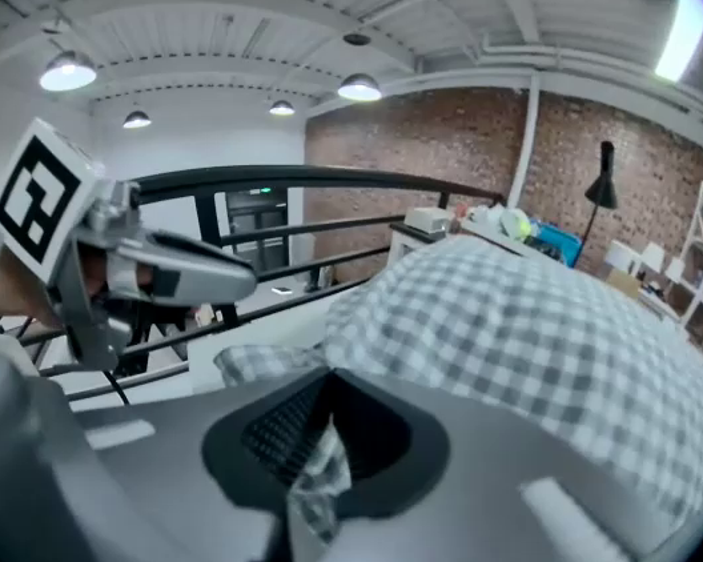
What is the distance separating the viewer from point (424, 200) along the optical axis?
309.3cm

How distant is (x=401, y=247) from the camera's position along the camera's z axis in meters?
0.962

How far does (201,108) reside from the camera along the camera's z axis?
3072 millimetres

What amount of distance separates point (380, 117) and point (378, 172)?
358.5cm

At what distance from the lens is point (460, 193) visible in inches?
54.60

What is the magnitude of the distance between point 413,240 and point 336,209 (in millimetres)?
4501

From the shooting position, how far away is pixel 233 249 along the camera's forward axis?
5.513m

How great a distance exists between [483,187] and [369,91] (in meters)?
1.888

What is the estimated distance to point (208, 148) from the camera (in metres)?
3.745

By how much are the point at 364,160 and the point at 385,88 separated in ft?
4.878

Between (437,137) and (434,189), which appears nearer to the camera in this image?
(434,189)

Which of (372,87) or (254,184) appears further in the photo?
(372,87)

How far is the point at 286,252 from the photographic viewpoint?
672.0 centimetres

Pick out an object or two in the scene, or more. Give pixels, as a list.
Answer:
- pillowcase (529, 326)

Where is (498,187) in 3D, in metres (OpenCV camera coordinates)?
(1.922, -1.177, 2.164)

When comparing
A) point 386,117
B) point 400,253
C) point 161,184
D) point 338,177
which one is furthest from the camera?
point 386,117

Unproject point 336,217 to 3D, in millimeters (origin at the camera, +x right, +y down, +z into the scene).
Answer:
(-386, -1656, 5084)

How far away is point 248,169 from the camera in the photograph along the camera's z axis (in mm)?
506
